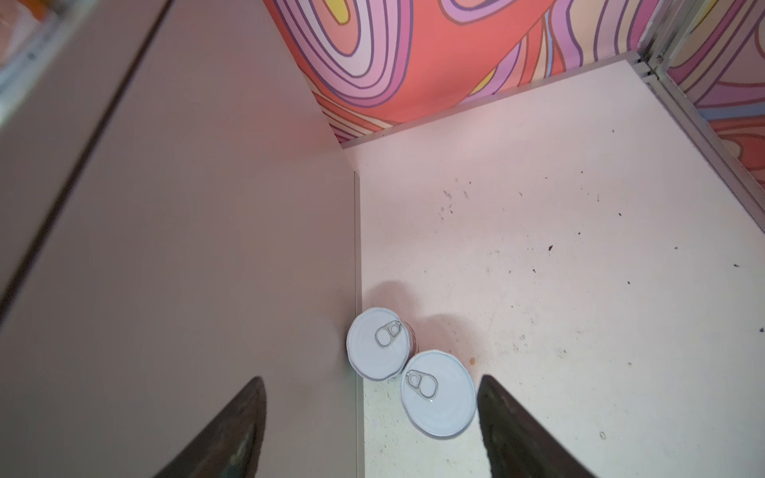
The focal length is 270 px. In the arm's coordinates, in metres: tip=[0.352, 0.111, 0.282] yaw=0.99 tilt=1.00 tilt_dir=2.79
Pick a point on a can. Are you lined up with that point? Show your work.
Can: pixel (381, 341)
Going straight down, the gripper lands at: (433, 391)
Gap right in the picture ≈ -0.053 m
Gap up in the picture ≈ 0.048 m
Picture right, in the arm's axes = (cos(yaw), sin(yaw)) = (cos(0.99), sin(0.99)) = (0.549, 0.836)
Picture up, in the arm's axes = (-sin(yaw), cos(yaw)) = (-0.836, 0.549)
Move = gap right × picture right + gap up × picture up = -0.053 × (0.549, 0.836) + 0.048 × (-0.836, 0.549) = (-0.069, -0.018) m
New position = tip + move = (0.352, 0.111) + (-0.069, -0.018) = (0.283, 0.093) m
Distance to move = √((-0.069)² + (-0.018)²) = 0.071 m
Lined up (within 0.02 m)? 0.071 ≥ 0.02, so no
